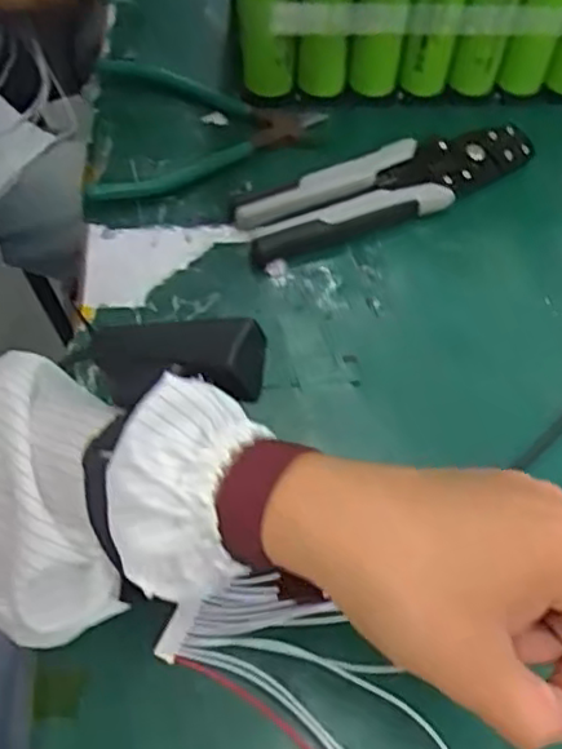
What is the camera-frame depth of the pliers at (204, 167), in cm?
48.9
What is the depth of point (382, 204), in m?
0.484
